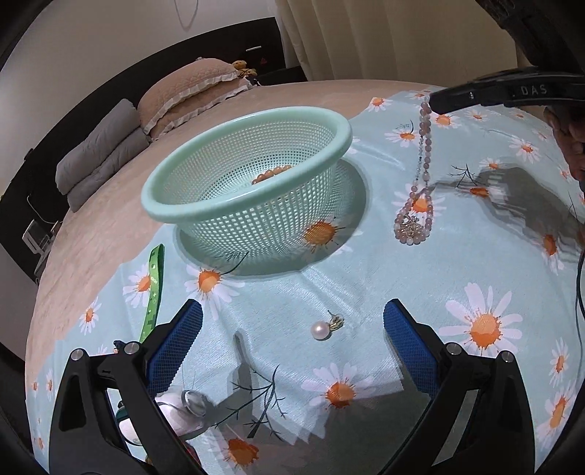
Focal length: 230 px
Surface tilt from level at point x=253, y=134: 80 degrees
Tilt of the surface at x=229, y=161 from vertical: 14 degrees
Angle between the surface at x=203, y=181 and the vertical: 15 degrees
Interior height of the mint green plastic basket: 6.8 centimetres
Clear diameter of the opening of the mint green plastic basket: 19.7 centimetres
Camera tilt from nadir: 46 degrees
